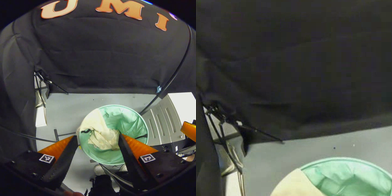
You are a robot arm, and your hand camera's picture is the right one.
The actual distance between pixel (196, 75) and pixel (295, 138) is close to 78.6 centimeters.
The range from the camera to pixel (272, 9) is 72.9 centimeters.
From the viewpoint, pixel (295, 138) is farther than pixel (306, 43) by approximately 50.3 centimeters.
